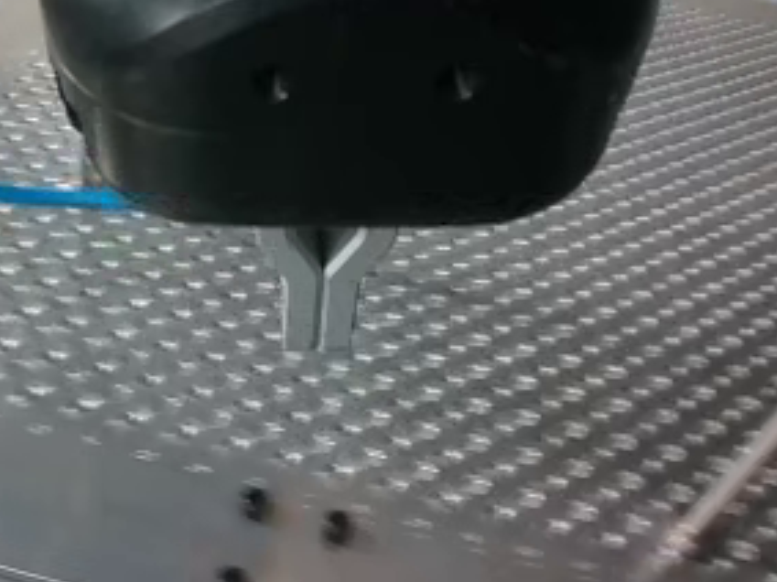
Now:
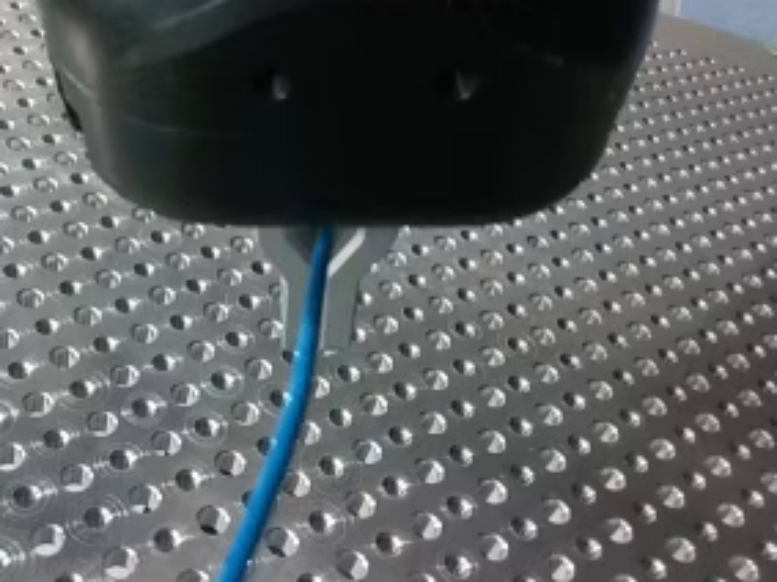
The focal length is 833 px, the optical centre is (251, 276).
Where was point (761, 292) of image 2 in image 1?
out of view
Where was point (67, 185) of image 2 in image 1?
hidden
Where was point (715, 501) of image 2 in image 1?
out of view
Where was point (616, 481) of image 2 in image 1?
out of view
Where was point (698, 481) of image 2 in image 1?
out of view
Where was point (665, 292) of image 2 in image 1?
out of view
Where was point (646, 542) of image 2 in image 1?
out of view
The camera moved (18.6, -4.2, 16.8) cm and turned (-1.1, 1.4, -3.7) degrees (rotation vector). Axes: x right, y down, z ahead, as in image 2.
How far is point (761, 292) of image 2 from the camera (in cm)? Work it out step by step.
Same point in image 1: out of view, so can't triangulate
Estimated depth ≈ 37.4 cm
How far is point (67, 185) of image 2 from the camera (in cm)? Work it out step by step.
Same point in image 1: hidden, so can't triangulate
Estimated depth ≈ 33.1 cm
